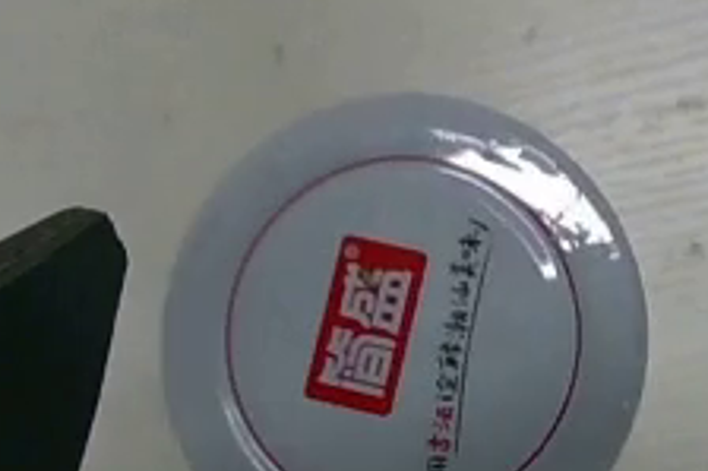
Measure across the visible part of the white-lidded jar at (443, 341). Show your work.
True size ≈ 6.1 cm
Endpoints: (165, 341), (646, 341)
Apparent size = 646 − 165 = 481 px
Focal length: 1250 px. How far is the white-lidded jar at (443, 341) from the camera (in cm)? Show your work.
Depth = focal length × true size ÷ apparent size = 1250 × 6.1 ÷ 481 = 15.9 cm
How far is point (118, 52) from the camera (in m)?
0.267
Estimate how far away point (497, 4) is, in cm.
26.6
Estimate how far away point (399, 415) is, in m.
0.154
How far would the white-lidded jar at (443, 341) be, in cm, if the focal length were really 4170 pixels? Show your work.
Depth = focal length × true size ÷ apparent size = 4170 × 6.1 ÷ 481 = 52.9 cm
